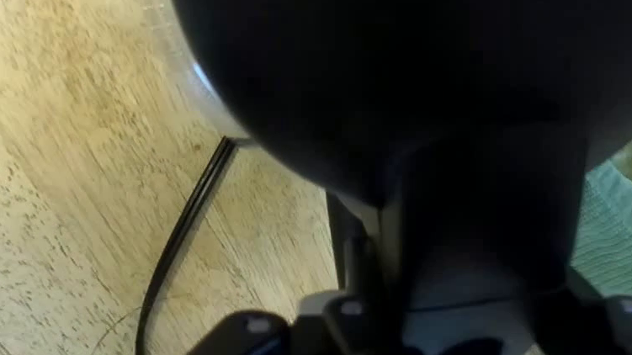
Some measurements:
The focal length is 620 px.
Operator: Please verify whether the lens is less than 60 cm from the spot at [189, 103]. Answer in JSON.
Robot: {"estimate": true}
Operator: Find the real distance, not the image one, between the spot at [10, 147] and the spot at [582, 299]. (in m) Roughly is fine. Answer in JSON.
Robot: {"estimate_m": 0.27}
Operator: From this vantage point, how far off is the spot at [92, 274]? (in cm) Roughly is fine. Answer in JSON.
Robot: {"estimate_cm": 33}
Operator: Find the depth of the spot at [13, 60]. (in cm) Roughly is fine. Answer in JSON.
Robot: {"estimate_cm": 29}
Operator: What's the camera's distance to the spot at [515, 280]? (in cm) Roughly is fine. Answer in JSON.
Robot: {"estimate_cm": 13}
